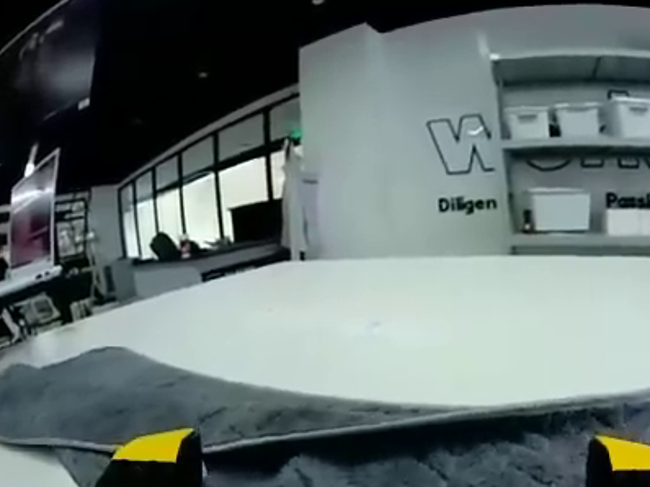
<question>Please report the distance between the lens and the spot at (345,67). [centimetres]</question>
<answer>280 cm</answer>
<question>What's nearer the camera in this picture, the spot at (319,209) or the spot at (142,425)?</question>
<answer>The spot at (142,425)</answer>
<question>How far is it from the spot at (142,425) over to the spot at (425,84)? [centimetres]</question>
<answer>290 cm</answer>
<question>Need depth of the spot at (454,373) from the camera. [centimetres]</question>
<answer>25 cm</answer>
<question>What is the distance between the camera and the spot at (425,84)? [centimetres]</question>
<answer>255 cm</answer>
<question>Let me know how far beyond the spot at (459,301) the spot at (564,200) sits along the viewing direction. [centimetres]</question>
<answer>125 cm</answer>
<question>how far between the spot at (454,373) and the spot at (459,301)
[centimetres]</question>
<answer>24 cm</answer>
